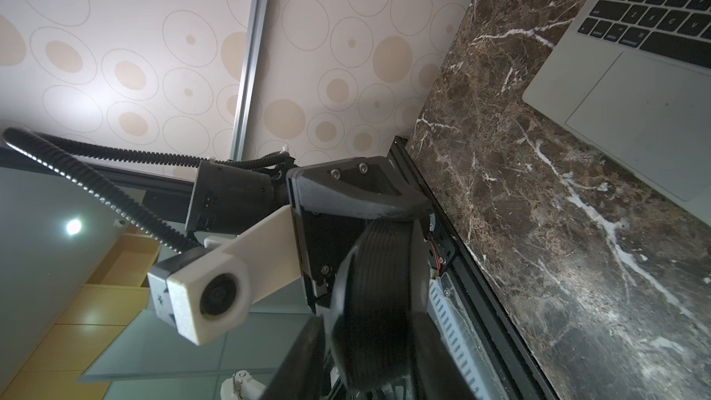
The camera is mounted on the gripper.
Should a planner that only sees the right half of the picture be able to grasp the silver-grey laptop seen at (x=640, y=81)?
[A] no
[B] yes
B

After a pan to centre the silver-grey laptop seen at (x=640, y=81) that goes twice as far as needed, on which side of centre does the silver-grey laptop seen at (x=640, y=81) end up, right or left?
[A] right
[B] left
B

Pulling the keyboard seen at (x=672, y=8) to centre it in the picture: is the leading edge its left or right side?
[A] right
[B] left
B

